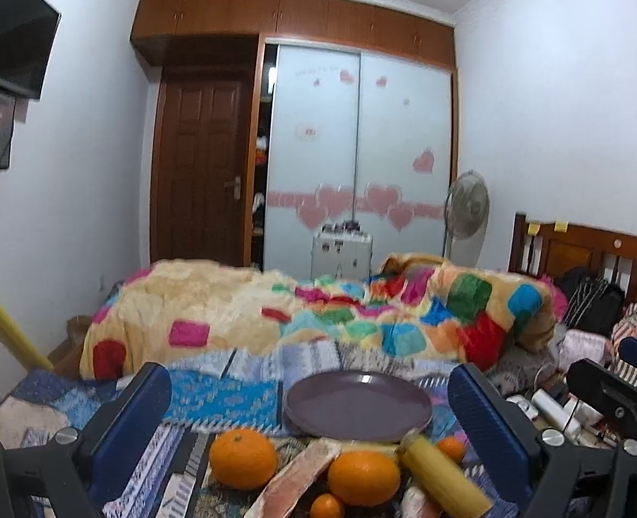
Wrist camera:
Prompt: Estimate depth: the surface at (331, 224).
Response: 2.21 metres

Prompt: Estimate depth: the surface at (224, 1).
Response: 1.89 metres

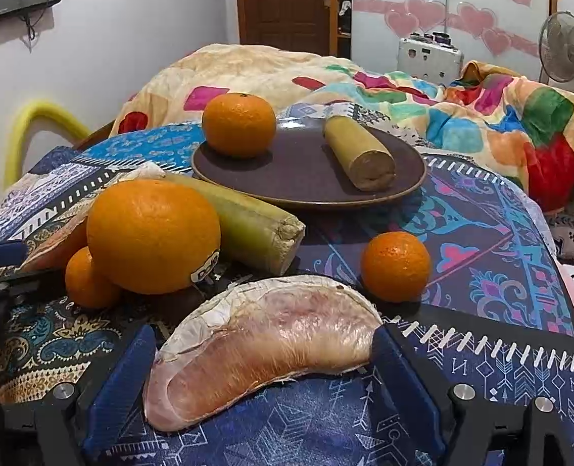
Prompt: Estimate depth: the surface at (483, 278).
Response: 0.16 metres

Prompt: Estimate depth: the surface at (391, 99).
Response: 0.63 metres

